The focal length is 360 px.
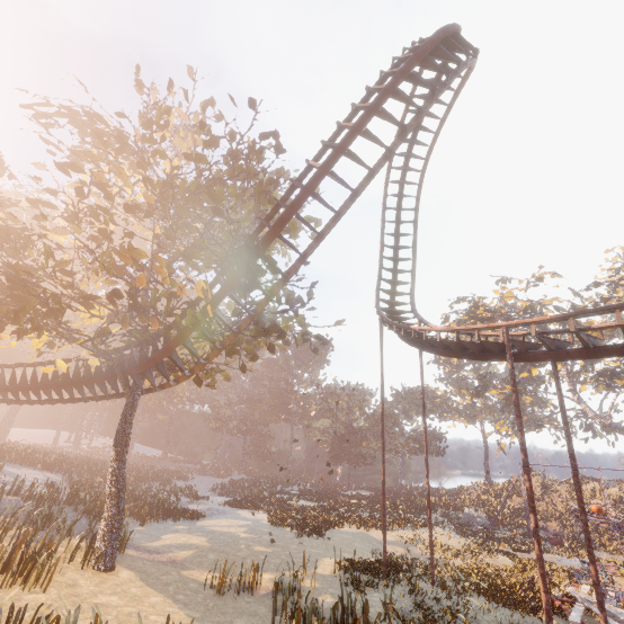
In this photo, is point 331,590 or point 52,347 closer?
point 331,590

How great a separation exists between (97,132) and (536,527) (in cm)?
1791

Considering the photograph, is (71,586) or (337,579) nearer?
(71,586)

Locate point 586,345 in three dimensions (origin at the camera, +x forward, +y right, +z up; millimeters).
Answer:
(9903, 7473, -903)

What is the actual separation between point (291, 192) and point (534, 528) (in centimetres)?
1226

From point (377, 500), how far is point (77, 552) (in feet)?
105

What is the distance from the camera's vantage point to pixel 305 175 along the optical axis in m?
12.9

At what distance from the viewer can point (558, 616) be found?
14.3 metres

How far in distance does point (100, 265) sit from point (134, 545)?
13.8 m

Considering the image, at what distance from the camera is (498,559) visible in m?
22.9

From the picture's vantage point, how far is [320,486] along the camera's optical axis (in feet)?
174

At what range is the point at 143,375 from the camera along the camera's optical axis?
15.4 m

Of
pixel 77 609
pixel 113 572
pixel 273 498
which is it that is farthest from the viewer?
pixel 273 498

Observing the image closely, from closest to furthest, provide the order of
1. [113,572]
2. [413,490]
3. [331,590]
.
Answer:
[113,572], [331,590], [413,490]

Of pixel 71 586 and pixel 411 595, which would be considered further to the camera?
pixel 411 595

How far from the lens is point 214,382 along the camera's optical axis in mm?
21830

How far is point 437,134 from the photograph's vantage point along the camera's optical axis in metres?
20.1

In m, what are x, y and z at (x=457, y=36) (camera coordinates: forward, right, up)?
(13.58, 5.53, 10.44)

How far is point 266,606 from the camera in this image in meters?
12.3

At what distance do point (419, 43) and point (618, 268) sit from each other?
5496 cm

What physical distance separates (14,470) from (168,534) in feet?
54.2

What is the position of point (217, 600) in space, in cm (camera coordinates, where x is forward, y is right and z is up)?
(1236, -320, -983)

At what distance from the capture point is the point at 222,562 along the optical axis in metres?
16.4
